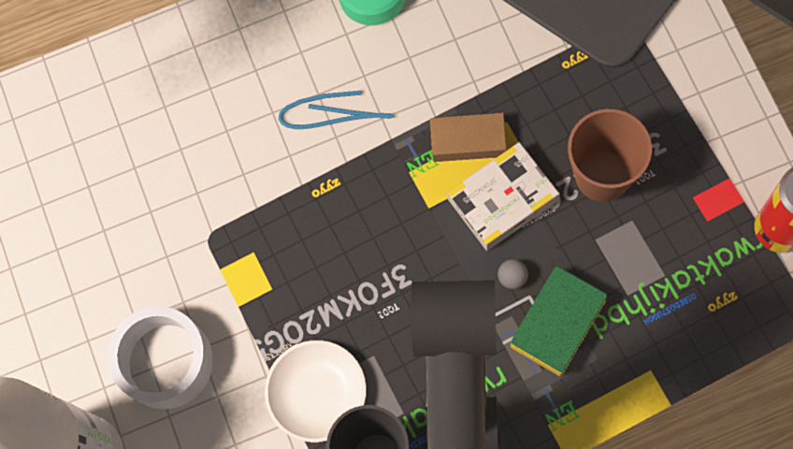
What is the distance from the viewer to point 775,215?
1289mm

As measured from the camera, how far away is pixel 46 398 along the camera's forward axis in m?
1.16

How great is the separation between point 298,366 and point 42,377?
0.26 m

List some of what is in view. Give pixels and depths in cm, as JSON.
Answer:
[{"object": "ball", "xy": [512, 274], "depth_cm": 135.6}, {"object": "cup", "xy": [608, 153], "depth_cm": 140.9}]

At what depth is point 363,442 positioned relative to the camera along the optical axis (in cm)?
134.7

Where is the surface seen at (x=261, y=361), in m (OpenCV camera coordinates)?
(-0.136, 0.138, 1.382)

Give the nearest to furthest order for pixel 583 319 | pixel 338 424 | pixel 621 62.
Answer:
pixel 338 424 → pixel 583 319 → pixel 621 62

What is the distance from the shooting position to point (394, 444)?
1.34 meters

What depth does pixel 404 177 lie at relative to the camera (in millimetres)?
1422

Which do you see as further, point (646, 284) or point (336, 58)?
point (336, 58)

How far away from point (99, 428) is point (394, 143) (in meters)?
0.42

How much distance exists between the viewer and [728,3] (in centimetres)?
218.5

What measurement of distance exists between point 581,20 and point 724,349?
37.4 cm

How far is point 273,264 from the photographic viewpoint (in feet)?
4.62

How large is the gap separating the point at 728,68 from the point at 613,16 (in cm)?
13.1

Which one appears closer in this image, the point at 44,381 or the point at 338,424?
the point at 338,424

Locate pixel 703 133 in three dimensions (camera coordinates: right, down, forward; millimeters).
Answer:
(317, -94, 1413)

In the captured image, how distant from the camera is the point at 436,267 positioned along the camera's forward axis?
1.39 m
